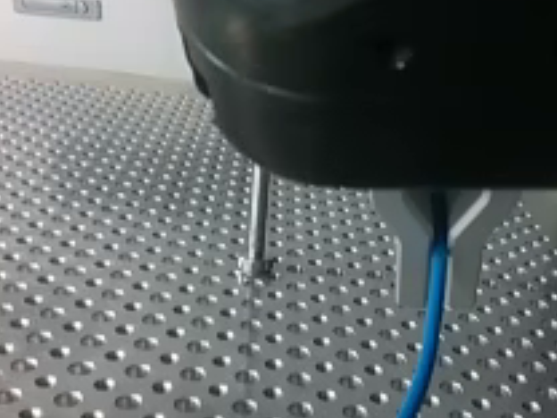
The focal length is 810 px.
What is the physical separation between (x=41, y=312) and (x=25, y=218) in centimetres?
10.2

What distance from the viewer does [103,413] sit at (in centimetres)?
28.3

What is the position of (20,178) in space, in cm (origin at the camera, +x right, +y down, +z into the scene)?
(-14.7, -1.7, 49.1)

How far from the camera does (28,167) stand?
0.508 m

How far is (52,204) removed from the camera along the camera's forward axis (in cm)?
45.7

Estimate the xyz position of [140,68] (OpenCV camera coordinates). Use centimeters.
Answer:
(-19.4, -19.9, 121.2)

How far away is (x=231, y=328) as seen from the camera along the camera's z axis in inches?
13.53

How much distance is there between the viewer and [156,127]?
2.028 ft

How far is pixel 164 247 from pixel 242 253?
1.51 inches

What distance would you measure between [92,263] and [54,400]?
0.358ft

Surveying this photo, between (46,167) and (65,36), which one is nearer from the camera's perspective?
(46,167)

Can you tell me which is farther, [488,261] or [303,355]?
[488,261]

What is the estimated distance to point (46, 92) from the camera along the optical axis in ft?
2.212

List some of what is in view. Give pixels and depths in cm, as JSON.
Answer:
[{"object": "thin post", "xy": [255, 221], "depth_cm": 39.2}]

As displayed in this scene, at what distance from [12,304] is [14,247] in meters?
0.057

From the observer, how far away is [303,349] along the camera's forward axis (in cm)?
33.2

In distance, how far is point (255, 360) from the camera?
32.1 cm

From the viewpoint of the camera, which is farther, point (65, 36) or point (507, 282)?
point (65, 36)
